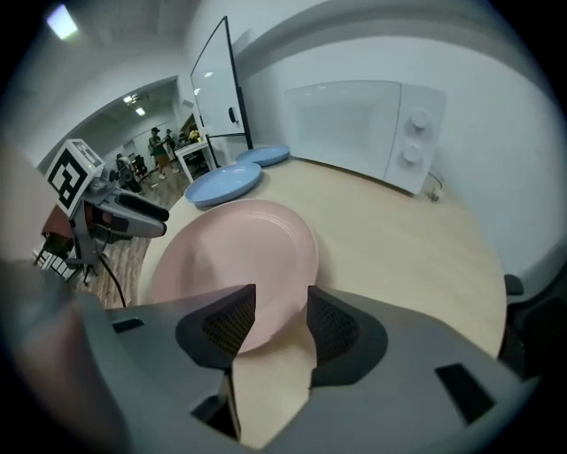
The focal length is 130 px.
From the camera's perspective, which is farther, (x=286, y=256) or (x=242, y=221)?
(x=242, y=221)

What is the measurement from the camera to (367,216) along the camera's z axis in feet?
0.758

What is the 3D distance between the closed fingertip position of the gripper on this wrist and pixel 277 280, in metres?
0.063

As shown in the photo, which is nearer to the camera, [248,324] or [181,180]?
[248,324]

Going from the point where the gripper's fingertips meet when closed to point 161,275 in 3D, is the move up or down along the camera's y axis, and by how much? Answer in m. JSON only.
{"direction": "down", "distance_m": 0.028}

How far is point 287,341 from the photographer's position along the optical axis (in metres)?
0.116

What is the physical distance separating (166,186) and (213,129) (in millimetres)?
2728

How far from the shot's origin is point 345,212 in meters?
0.248

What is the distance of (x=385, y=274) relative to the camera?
0.490 feet

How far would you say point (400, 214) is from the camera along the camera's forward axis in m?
0.222

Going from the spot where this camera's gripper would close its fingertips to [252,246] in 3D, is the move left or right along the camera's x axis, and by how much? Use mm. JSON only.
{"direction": "left", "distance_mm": 39}

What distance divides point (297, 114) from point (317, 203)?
1.047 feet

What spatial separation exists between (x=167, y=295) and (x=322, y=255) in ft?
0.773

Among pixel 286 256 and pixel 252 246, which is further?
pixel 252 246

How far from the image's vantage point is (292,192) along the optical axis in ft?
1.058

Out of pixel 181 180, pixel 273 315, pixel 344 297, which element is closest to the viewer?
pixel 344 297

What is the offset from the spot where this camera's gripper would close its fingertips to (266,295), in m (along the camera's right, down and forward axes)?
(-0.013, 0.037, 0.049)

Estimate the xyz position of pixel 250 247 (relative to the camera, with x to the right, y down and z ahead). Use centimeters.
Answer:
(-5.1, 3.9, 21.0)

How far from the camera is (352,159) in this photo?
32.2cm

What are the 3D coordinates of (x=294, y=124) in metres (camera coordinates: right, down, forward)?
(0.043, -0.336, 0.392)

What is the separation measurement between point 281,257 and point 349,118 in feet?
1.178

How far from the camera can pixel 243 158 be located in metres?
0.568

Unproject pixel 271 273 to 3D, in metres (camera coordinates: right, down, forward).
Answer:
(-0.013, 0.064, 0.166)

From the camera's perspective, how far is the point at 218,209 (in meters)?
0.257

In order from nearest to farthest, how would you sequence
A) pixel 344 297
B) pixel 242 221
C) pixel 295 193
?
pixel 344 297 < pixel 242 221 < pixel 295 193

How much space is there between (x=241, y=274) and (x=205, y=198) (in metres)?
0.303

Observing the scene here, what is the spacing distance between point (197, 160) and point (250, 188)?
3142 mm
